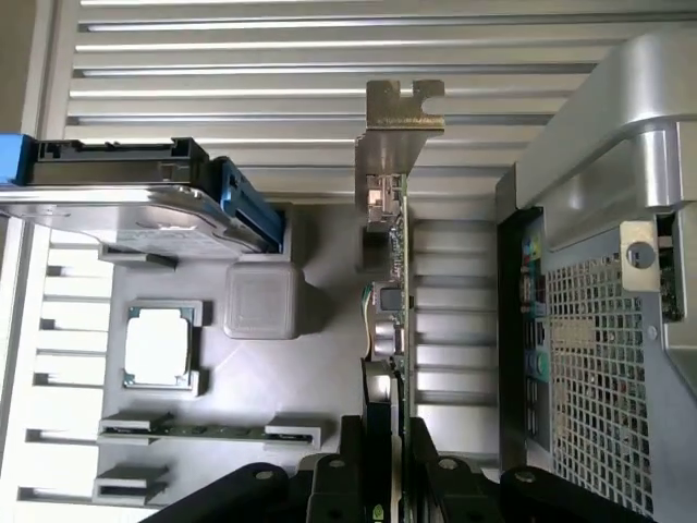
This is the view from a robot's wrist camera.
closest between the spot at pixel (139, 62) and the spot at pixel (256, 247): the spot at pixel (256, 247)
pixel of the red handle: red handle not found
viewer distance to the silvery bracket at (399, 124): 0.11 metres
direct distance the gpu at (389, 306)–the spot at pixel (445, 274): 0.17 metres
